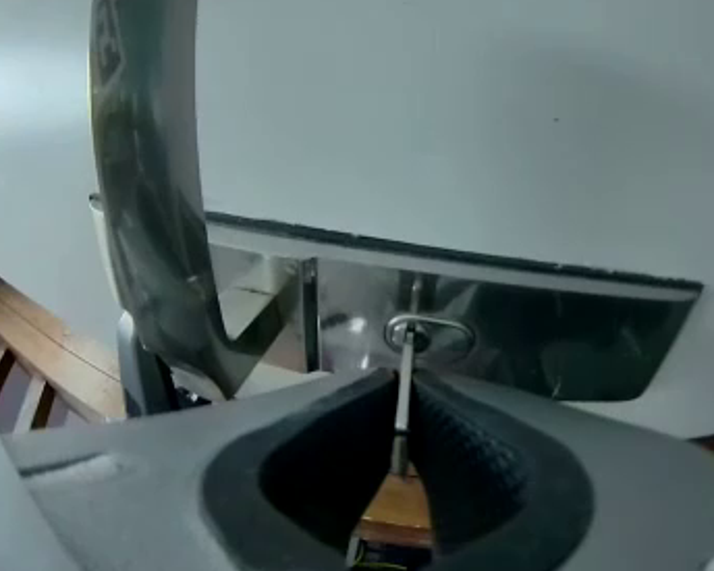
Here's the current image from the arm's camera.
Prompt: Give me the direct distance from pixel [200, 98] to the plate at pixel [528, 329]. Give it in cm.
Response: About 18.8 cm.

Prompt: How far away does the plate at pixel [528, 329] sit from the point where this was shot (cm)?
Response: About 13.8 cm.

Prompt: Could you estimate how far pixel [358, 69] is from the camera (cm)?
Response: About 10.4 cm.

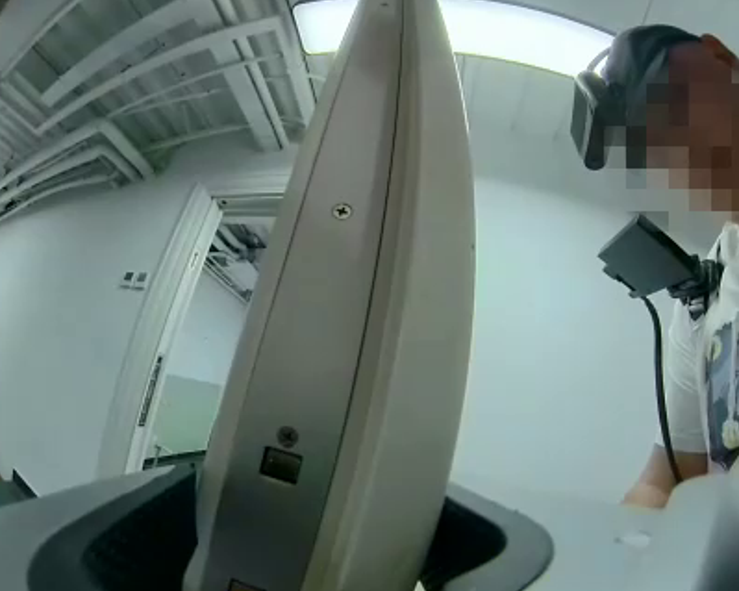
Prompt: Give me the direct distance from pixel [512, 286] to pixel [499, 338]. Give it in cm.
Response: About 21.3 cm.

Prompt: How far away does pixel [56, 401] sit from the point where this was shot (cm)?
Response: About 102.7 cm.

Prompt: Could you estimate how far pixel [156, 88] is from the camera (cm)?
Response: About 122.3 cm.

